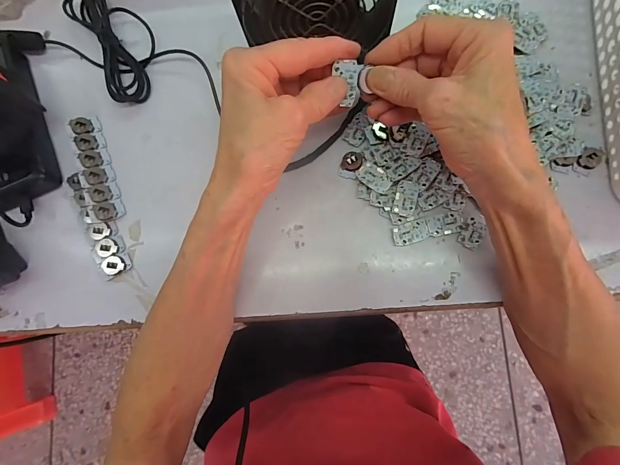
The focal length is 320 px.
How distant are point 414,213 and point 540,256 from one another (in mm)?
94

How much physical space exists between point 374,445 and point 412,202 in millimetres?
250

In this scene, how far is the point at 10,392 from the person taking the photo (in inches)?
37.36

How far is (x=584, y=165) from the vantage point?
26.9 centimetres

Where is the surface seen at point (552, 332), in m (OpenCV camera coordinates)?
(0.171, 0.071, 0.227)

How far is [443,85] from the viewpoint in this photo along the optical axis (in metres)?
0.186

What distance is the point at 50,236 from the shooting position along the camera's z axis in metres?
0.309

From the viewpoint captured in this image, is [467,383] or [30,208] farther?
[467,383]

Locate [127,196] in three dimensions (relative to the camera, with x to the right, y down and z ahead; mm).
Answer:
(-172, -34, 303)

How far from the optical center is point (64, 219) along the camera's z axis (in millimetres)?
307

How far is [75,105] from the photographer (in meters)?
0.321

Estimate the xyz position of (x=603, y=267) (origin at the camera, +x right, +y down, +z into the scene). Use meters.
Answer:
(0.238, 0.029, 0.261)

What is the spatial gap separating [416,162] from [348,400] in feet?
0.911

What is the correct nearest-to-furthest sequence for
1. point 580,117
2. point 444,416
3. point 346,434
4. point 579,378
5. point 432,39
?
point 432,39 < point 579,378 < point 580,117 < point 346,434 < point 444,416

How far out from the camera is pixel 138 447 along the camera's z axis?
0.226 m

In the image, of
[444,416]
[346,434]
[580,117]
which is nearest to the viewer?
[580,117]

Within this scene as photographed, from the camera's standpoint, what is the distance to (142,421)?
0.232m

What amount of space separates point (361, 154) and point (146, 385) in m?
0.249

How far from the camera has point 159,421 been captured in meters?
0.238

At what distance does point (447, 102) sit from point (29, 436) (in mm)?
1565

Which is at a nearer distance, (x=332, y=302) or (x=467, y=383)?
(x=332, y=302)

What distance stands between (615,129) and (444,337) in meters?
0.875

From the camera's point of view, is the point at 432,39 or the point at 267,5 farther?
the point at 267,5
